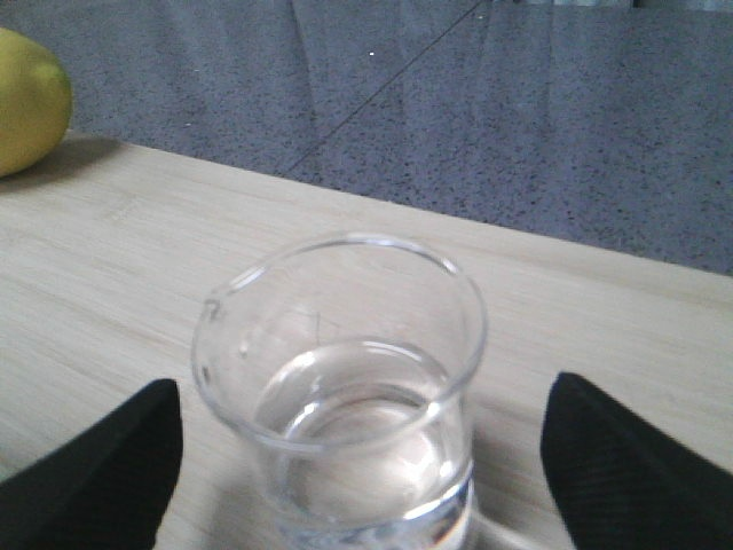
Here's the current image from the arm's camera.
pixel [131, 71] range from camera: 43.3 centimetres
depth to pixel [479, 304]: 17.9 centimetres
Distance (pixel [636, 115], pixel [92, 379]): 29.0 centimetres
